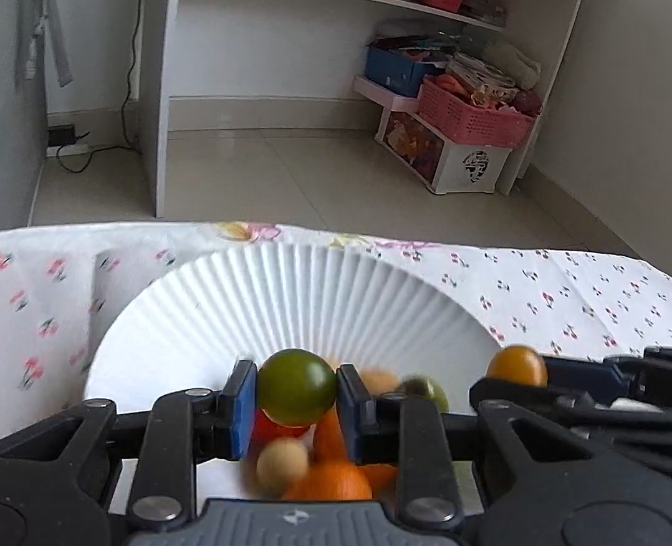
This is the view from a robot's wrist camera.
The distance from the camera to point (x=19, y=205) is 60.4cm.
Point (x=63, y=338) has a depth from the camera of 23.1cm.
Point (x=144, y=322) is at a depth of 20.9cm.
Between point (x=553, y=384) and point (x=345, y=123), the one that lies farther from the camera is point (x=345, y=123).
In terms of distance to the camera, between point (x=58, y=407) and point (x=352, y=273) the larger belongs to point (x=352, y=273).
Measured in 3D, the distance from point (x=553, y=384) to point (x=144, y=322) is 19.4cm.
